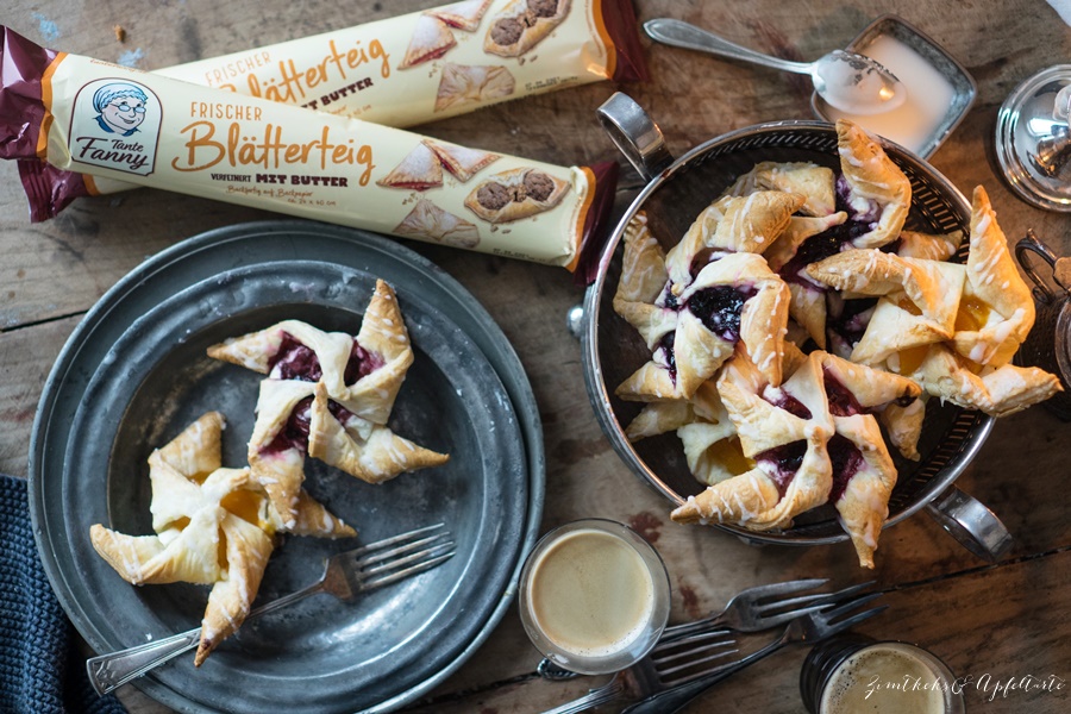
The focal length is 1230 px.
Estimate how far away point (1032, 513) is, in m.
0.601
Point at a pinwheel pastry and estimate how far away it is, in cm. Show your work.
Location: (206, 528)
Endpoints: (185, 431), (230, 633)
Size in pixels = √((230 − 185)² + (633 − 431)²) = 207 px
Real size ≈ 9.1 cm
Depth = focal length × real size / size in pixels = 1230 × 9.1 / 207 = 54.1 cm
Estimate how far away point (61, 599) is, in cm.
53.9
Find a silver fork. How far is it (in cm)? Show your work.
Location: (332, 581)
Endpoints: (89, 681), (450, 534)
Size in pixels = √((450 − 89)² + (681 − 534)²) = 390 px
Real size ≈ 18.0 cm
Depth = focal length × real size / size in pixels = 1230 × 18.0 / 390 = 56.8 cm
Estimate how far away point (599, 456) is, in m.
0.580
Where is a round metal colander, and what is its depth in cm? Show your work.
Location: (671, 223)
Endpoints: (600, 112), (982, 555)
Size in pixels = √((982 − 600)² + (555 − 112)²) = 585 px
Real size ≈ 25.9 cm
Depth = focal length × real size / size in pixels = 1230 × 25.9 / 585 = 54.5 cm
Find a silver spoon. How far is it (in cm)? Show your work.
Location: (825, 73)
Endpoints: (644, 25), (906, 96)
Size in pixels = √((906 − 644)² + (96 − 25)²) = 271 px
Real size ≈ 12.7 cm
Depth = focal length × real size / size in pixels = 1230 × 12.7 / 271 = 57.6 cm
